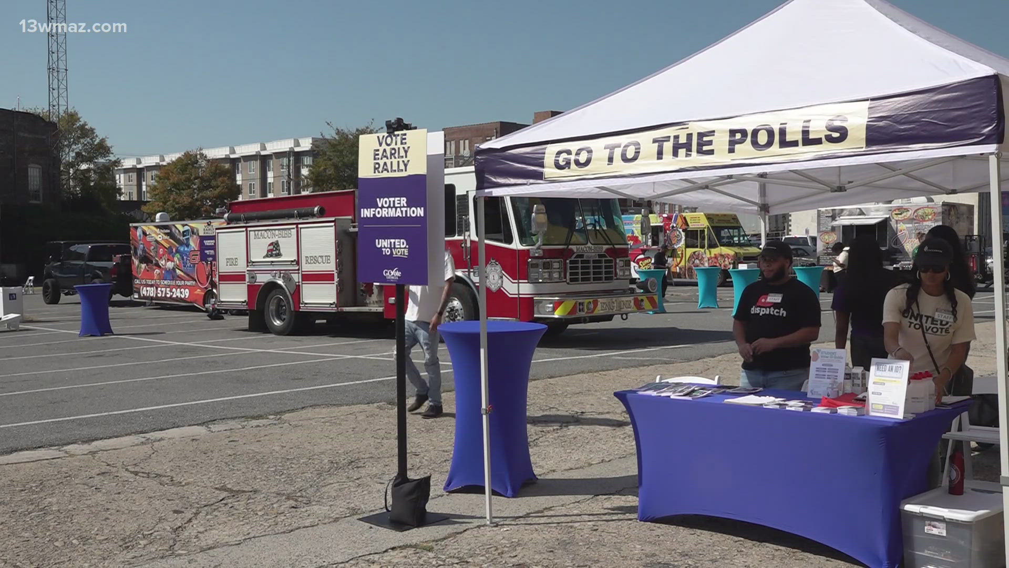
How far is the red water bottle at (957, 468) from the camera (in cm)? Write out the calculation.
Edge pixels: (957, 448), (955, 495)
Real span: about 24.7 cm
Apparent span = sqrt((957 - 955)^2 + (495 - 448)^2) = 47 px
Focal length: about 950 px
Distance = focal length * real span / apparent span = 950 * 24.7 / 47 = 499.3 cm
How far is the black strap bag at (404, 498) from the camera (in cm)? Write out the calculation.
Edge pixels: (407, 477), (407, 528)
Real span: about 31.2 cm
Apparent span = 528 - 477 = 51 px
Distance = focal length * real span / apparent span = 950 * 31.2 / 51 = 581.2 cm
